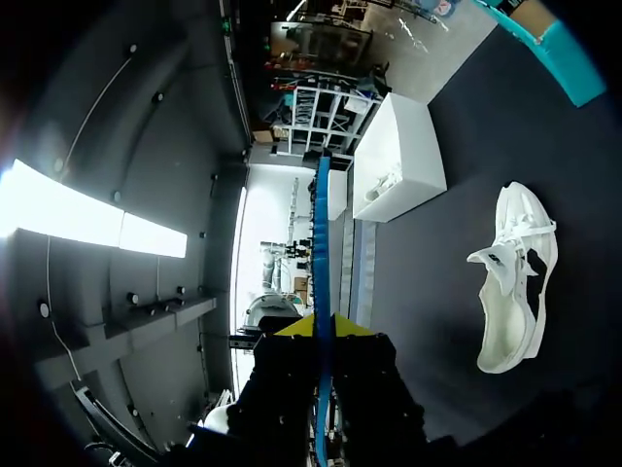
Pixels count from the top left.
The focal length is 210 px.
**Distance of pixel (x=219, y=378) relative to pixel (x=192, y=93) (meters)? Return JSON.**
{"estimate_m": 6.37}

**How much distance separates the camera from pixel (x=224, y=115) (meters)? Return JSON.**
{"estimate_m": 3.26}

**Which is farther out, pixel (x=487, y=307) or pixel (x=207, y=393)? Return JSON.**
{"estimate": "pixel (x=207, y=393)"}

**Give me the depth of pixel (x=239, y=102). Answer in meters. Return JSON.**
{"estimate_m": 3.26}

